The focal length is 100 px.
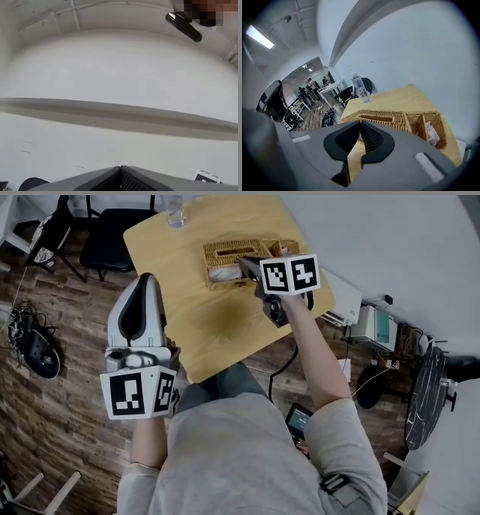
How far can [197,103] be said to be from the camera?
0.737m

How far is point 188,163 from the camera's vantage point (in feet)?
1.855

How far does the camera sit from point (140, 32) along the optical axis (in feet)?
5.244

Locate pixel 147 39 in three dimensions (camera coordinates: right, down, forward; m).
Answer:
(0.425, -0.875, 1.423)

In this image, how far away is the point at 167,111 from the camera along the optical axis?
69.8cm

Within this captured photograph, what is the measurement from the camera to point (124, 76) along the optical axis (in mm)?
889

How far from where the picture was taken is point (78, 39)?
1454mm

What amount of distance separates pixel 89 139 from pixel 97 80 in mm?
516

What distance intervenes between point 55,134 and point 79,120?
26.7cm

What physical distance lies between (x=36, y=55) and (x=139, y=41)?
1.630 meters

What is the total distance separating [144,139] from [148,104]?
284 millimetres

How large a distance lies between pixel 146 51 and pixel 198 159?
1.289 meters

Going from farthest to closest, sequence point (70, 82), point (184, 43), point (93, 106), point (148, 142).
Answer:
1. point (184, 43)
2. point (70, 82)
3. point (93, 106)
4. point (148, 142)

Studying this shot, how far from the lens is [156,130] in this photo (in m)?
0.744

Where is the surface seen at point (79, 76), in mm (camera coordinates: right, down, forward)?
(-367, -185, 893)

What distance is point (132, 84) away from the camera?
2.730ft

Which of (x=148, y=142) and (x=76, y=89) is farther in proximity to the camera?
(x=76, y=89)

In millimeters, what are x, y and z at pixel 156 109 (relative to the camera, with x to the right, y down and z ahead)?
(286, 98, 693)

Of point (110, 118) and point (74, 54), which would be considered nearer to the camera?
point (110, 118)

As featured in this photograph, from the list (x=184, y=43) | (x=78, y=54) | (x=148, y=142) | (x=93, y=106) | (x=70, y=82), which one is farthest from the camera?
(x=184, y=43)

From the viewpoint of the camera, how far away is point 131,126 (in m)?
0.764

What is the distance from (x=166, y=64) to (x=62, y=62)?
3.903 ft

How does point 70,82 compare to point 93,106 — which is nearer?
point 93,106
